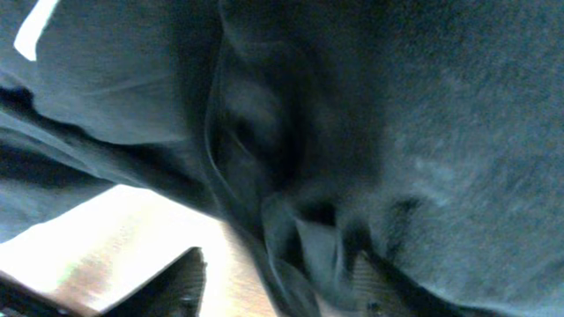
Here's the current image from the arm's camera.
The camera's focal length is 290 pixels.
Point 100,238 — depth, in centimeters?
It's about 25.3cm away.
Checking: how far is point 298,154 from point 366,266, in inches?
2.2in or so.
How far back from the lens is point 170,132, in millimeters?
It's about 135mm away.
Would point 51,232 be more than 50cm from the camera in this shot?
No
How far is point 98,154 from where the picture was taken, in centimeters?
The depth is 15.3cm.
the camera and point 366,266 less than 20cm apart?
Yes
